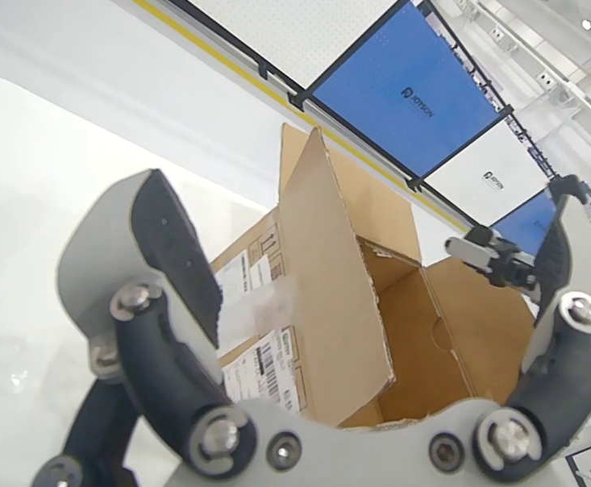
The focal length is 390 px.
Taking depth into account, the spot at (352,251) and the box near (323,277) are 5 cm apart.
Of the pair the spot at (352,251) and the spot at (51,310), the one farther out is the spot at (51,310).
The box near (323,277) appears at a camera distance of 33 cm.
